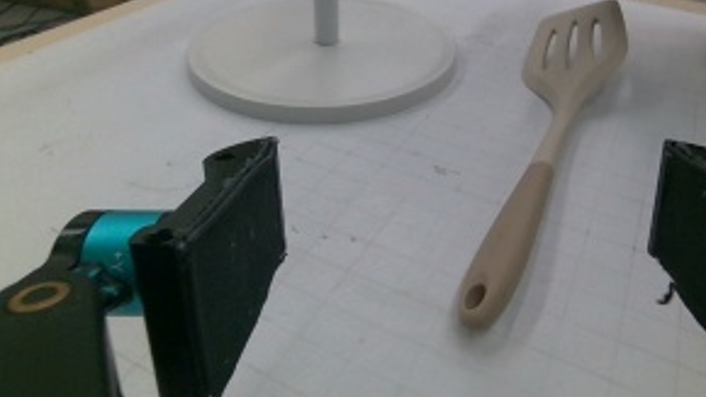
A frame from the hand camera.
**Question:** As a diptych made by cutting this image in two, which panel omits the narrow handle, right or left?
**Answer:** left

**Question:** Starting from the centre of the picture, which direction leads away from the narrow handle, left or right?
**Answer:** left

